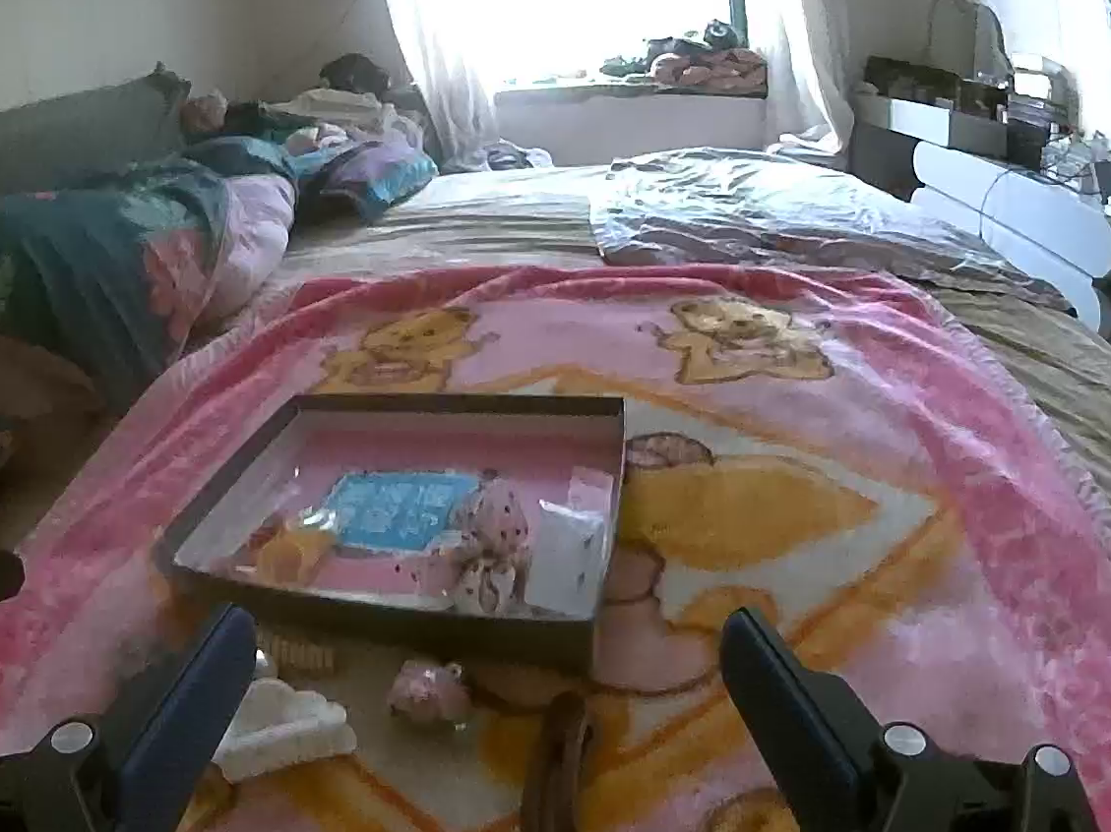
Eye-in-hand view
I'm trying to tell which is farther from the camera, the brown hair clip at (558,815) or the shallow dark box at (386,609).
the shallow dark box

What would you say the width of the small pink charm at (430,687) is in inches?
1.6 inches

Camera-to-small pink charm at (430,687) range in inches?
10.9 inches

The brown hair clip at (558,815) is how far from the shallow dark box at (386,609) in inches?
5.6 inches

